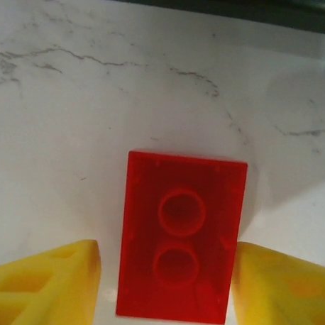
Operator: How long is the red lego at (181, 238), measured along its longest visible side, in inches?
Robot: Somewhere around 2.0 inches.
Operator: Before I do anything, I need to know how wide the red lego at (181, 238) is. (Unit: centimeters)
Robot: About 3.4 centimeters, judging by the image.
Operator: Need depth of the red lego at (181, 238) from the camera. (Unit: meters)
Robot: The camera is 0.082 meters from the red lego at (181, 238).
